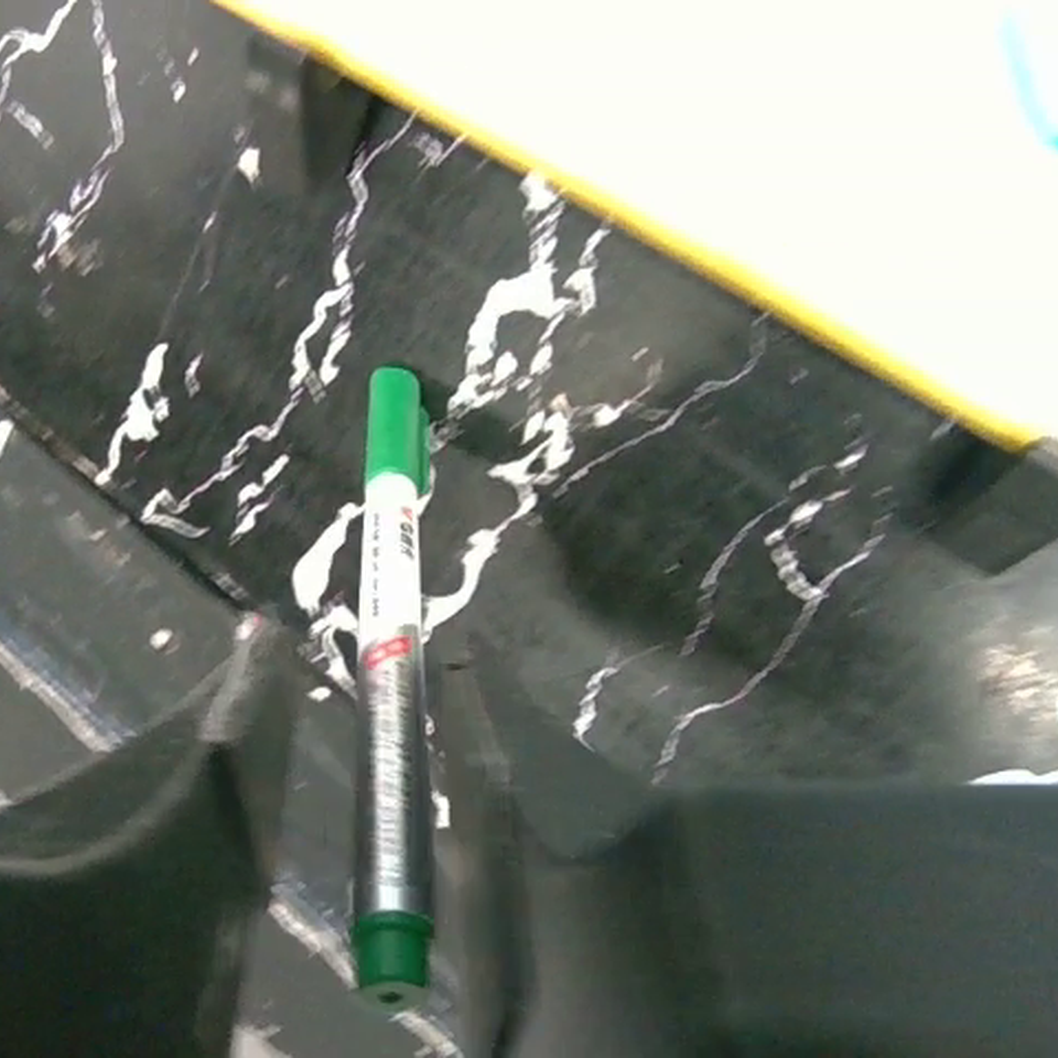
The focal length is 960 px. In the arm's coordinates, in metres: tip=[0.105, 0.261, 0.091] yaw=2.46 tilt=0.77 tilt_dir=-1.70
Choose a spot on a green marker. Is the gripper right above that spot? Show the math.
Green marker: pixel (395, 781)
Where the gripper would land: (375, 644)
Gap right in the image ≈ 0.017 m
Gap up in the image ≈ -0.008 m
Image right, in the arm's axes = (cos(yaw), sin(yaw)) = (cos(2.46), sin(2.46)) = (-0.777, 0.630)
Image up, in the arm's axes = (-sin(yaw), cos(yaw)) = (-0.630, -0.777)
Move = gap right × image right + gap up × image up = 0.017 × (-0.777, 0.630) + (-0.008) × (-0.630, -0.777) = (-0.008, 0.017) m
Target = tip + move = (0.105, 0.261) + (-0.008, 0.017) = (0.097, 0.278) m
Distance to move = √((-0.008)² + 0.017²) = 0.019 m
Lined up (within 0.02 m)? 0.019 < 0.02, so yes
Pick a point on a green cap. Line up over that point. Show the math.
Green cap: pixel (389, 931)
Where the gripper would land: (375, 644)
Gap right in the image ≈ 0.024 m
Gap up in the image ≈ -0.018 m
Image right, in the arm's axes = (cos(yaw), sin(yaw)) = (cos(2.46), sin(2.46)) = (-0.777, 0.630)
Image up, in the arm's axes = (-sin(yaw), cos(yaw)) = (-0.630, -0.777)
Move = gap right × image right + gap up × image up = 0.024 × (-0.777, 0.630) + (-0.018) × (-0.630, -0.777) = (-0.007, 0.029) m
Target = tip + move = (0.105, 0.261) + (-0.007, 0.029) = (0.098, 0.290) m
Distance to move = √((-0.007)² + 0.029²) = 0.030 m
Lined up to begin with (within 0.02 m)? 0.030 ≥ 0.02, so no
